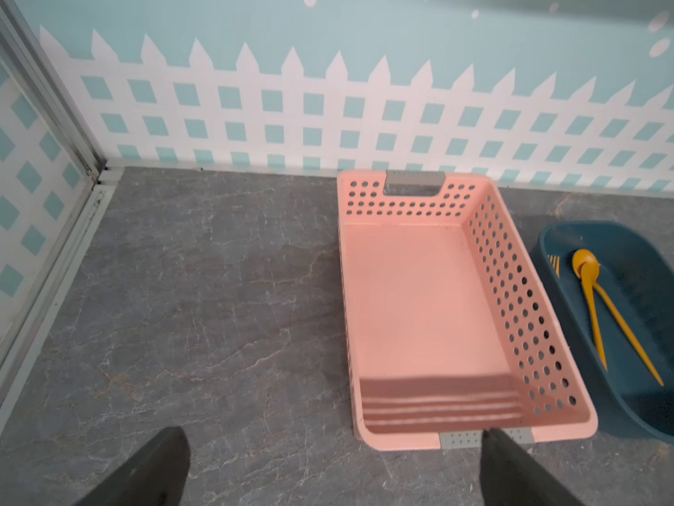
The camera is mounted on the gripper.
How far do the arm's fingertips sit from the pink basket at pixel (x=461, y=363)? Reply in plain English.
Something like 0.32 m.
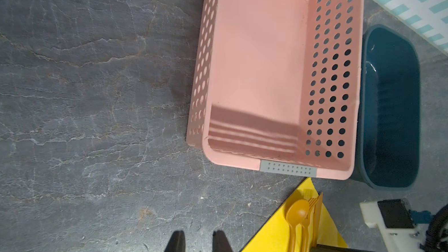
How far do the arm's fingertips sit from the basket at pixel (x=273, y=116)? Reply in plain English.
Something like 0.25 m.
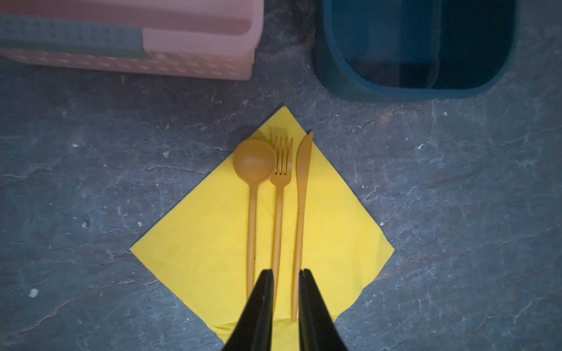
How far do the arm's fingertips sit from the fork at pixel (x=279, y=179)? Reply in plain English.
Something like 0.12 m.
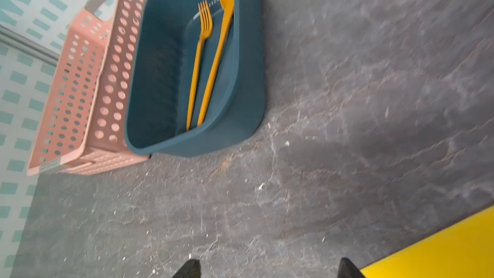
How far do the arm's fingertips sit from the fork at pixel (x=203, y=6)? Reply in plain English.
Something like 0.35 m.
